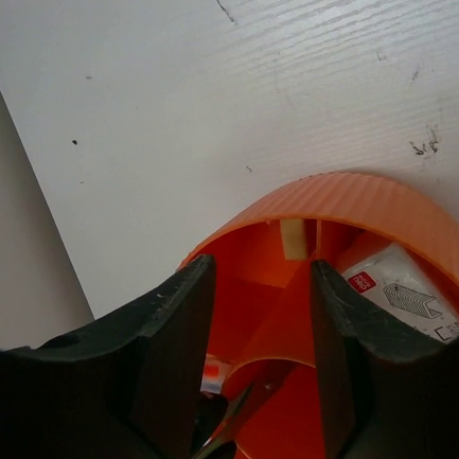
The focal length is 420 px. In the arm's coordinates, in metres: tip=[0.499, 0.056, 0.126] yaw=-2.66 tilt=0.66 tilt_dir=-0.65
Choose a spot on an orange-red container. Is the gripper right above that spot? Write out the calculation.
Orange-red container: at (250, 272)
Going straight down, the gripper lands at: (323, 198)
Gap right in the picture ≈ -0.035 m
Gap up in the picture ≈ -0.041 m
Picture right, in the arm's axes = (cos(yaw), sin(yaw)) = (cos(-2.66), sin(-2.66)) = (-0.886, -0.463)
Picture up, in the arm's axes = (-sin(yaw), cos(yaw)) = (0.463, -0.886)
Move = gap right · picture right + gap up · picture up = -0.035 · (-0.886, -0.463) + (-0.041) · (0.463, -0.886) = (0.012, 0.053) m
New position = tip + move = (0.499, 0.056) + (0.012, 0.053) = (0.511, 0.109) m
Distance to move = √(0.012² + 0.053²) = 0.054 m
Lined up (within 0.02 m)? 0.054 ≥ 0.02, so no
